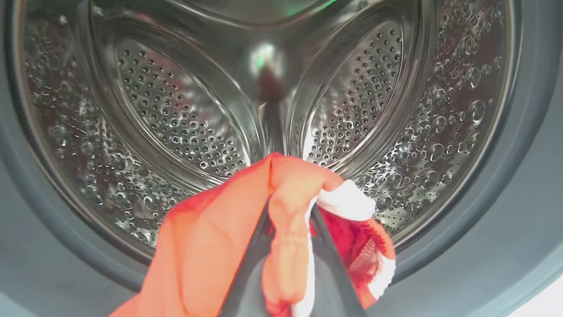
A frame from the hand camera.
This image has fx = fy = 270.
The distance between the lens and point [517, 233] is 0.138 metres.
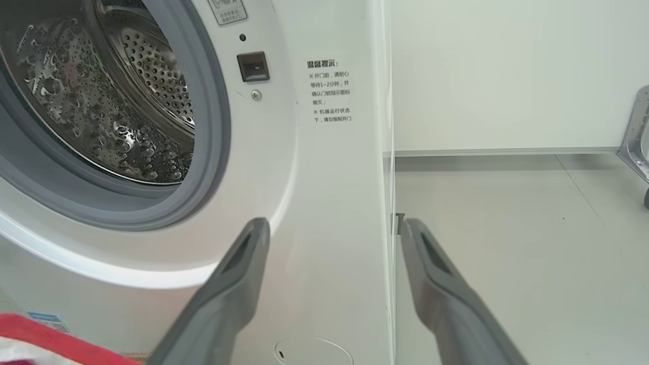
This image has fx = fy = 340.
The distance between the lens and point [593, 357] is 0.470 metres.
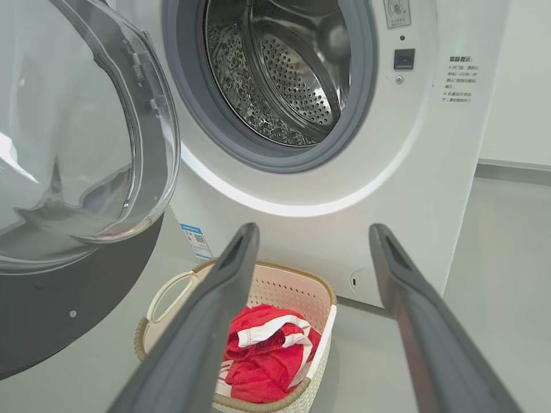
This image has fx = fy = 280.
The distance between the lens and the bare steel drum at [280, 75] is 0.718 metres.
